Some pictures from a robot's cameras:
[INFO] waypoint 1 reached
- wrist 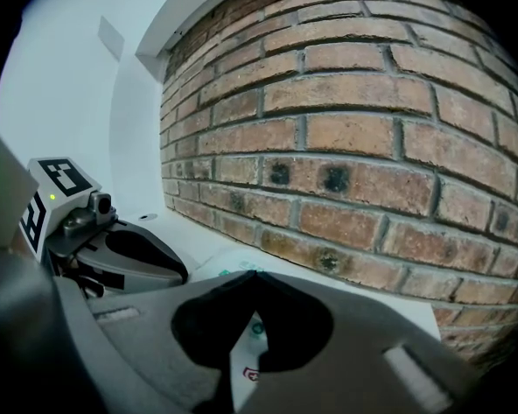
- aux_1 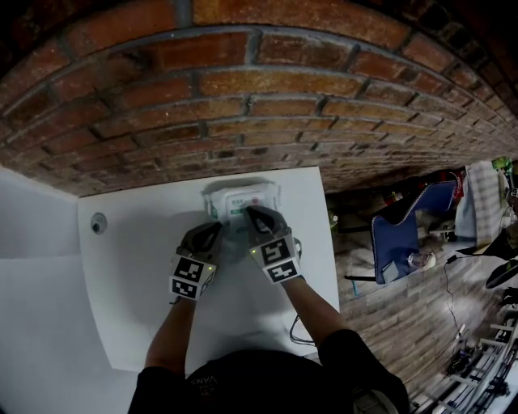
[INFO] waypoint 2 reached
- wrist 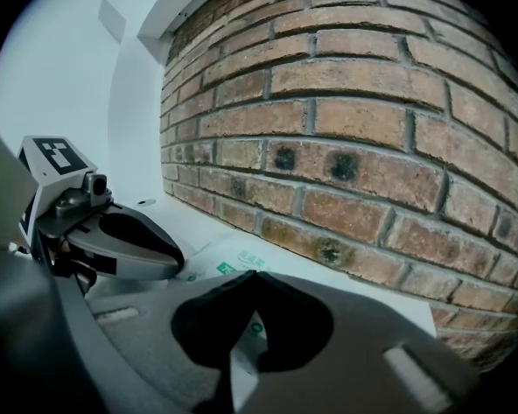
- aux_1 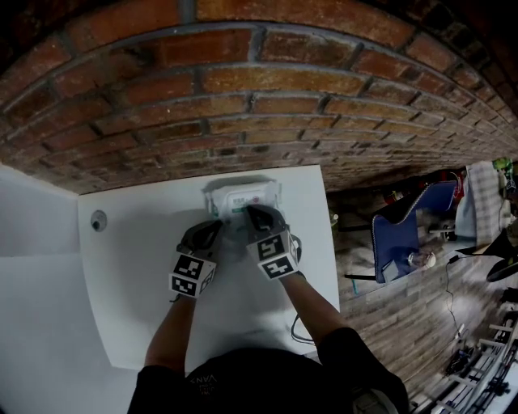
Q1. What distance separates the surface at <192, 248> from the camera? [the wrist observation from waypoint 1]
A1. approximately 254 mm

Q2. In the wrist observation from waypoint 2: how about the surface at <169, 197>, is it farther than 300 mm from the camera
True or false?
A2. true

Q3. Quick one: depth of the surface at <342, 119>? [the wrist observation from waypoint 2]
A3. approximately 127 mm

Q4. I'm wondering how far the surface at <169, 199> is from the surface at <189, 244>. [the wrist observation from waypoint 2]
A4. approximately 291 mm

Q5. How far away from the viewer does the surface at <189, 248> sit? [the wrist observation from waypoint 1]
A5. approximately 254 mm

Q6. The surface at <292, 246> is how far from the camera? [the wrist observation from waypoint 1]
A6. approximately 210 mm

